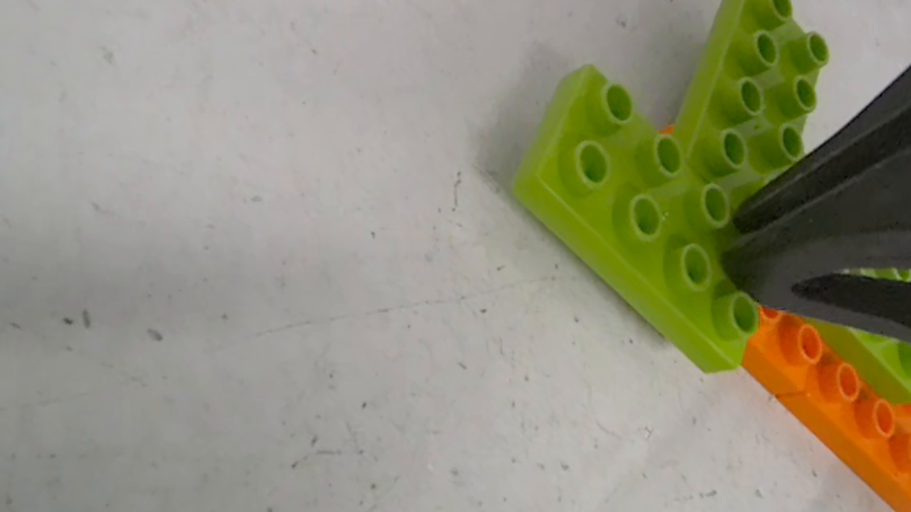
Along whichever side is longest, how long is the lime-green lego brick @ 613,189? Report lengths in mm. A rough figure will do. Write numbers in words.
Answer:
sixty-four millimetres
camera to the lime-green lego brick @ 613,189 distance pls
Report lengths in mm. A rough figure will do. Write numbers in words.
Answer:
one hundred eighty-one millimetres
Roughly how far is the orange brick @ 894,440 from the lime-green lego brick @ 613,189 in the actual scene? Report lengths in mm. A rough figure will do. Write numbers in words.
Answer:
one hundred twelve millimetres
